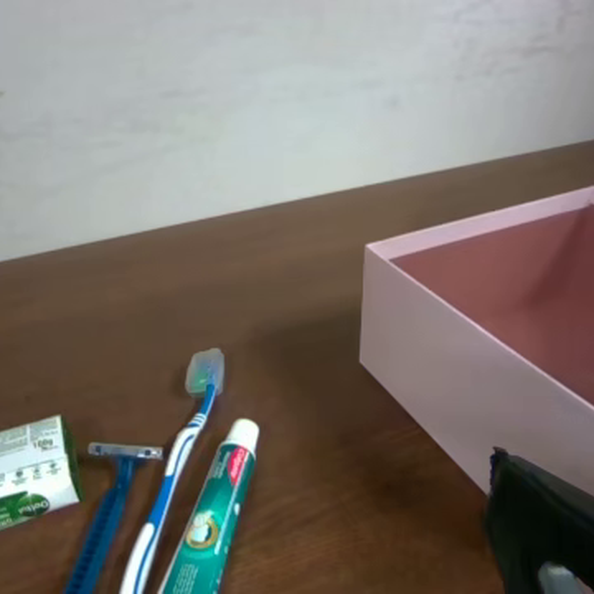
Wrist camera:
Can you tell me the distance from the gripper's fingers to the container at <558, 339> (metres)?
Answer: 0.373
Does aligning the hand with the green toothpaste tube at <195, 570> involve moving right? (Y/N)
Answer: N
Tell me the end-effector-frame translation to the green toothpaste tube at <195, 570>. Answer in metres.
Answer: left: 0.016; down: 0.147; forward: 0.094
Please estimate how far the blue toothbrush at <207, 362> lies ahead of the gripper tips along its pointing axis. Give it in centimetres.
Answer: 25.0
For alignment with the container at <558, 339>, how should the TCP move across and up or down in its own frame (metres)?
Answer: right: 0.236; down: 0.123
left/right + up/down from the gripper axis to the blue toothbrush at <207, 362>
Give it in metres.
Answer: left: 0.017; down: 0.135
